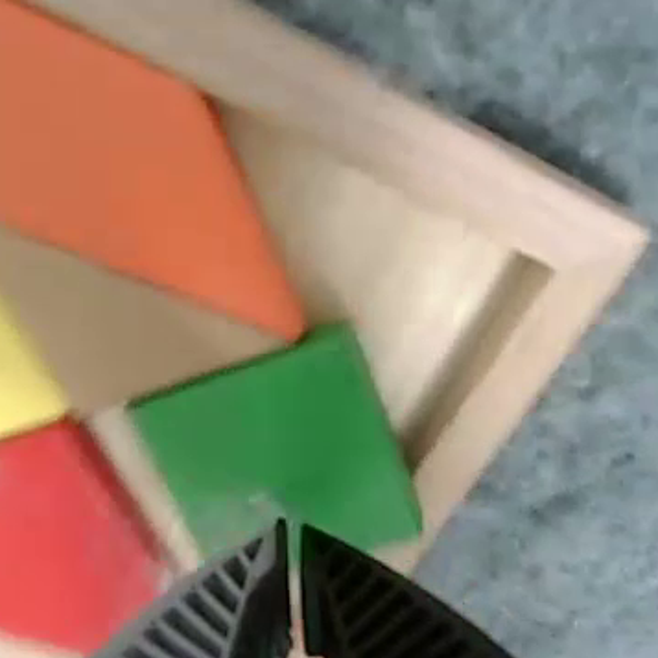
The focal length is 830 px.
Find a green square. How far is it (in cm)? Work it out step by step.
Location: (268, 452)
Edge pixels: (175, 507), (390, 423)
Apparent span = sqrt((390 - 175)^2 + (507 - 423)^2) = 231 px
Real span ≈ 3.6 cm
Depth = focal length * real span / apparent span = 830 * 3.6 / 231 = 12.9 cm
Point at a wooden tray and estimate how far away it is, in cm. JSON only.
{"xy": [531, 229], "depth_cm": 10.4}
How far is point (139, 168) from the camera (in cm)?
10.1
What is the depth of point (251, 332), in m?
0.12
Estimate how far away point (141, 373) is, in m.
0.12
